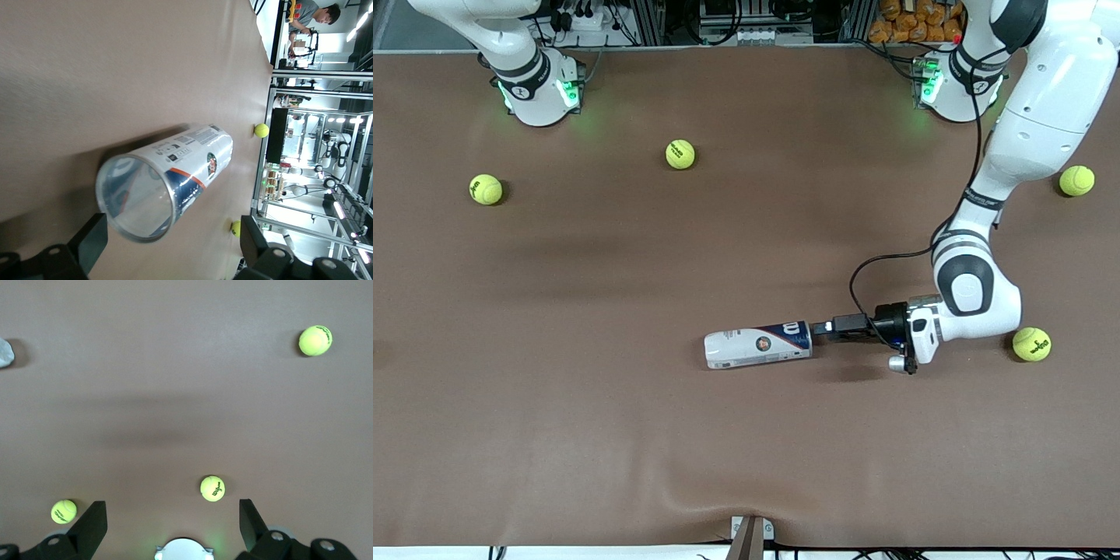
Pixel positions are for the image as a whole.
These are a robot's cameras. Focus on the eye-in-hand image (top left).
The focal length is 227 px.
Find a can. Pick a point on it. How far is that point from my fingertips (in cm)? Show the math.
Where the fingertips would meet: pixel (173, 228), depth ≈ 16.4 cm
Can: pixel (192, 157), depth ≈ 22.2 cm
Ahead = object depth - fingertip depth = 22.2 - 16.4 = 5.8 cm
Right of the fingertips ≈ 1.5 cm
Down from the fingertips ≈ -4.7 cm
Distance = sqrt(ahead^2 + right^2 + down^2) = sqrt(5.8^2 + 1.5^2 + (-4.7)^2) = 7.6 cm
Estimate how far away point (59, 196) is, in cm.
16.3
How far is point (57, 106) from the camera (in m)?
0.15
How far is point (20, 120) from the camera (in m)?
0.13
